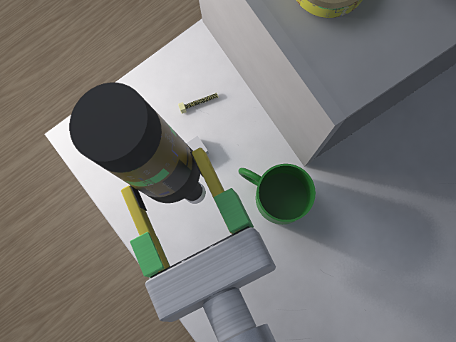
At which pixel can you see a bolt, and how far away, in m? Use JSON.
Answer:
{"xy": [204, 99], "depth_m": 0.989}

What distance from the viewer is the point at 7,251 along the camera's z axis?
5.529 feet

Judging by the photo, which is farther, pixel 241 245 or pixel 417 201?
pixel 417 201

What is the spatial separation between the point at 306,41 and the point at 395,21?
9.9 centimetres

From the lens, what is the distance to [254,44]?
0.769m

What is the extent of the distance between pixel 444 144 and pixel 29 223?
1.163 meters

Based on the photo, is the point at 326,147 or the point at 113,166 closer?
the point at 113,166

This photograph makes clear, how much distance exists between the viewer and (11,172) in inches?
67.43

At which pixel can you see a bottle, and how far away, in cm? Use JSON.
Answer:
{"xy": [135, 144], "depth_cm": 54.2}

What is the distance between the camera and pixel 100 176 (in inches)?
38.93

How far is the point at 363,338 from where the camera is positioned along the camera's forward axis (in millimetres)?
946

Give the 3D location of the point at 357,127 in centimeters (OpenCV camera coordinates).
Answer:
(20.6, -7.0, 97.3)

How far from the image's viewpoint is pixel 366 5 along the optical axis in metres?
0.669

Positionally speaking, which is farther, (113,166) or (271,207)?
(271,207)

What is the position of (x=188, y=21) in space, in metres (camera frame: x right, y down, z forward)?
(-0.114, -0.431, 1.755)

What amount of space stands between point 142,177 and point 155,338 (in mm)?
1135

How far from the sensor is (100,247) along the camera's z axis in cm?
168.0

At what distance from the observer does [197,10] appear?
1.758 m

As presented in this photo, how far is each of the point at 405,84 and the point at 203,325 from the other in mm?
500
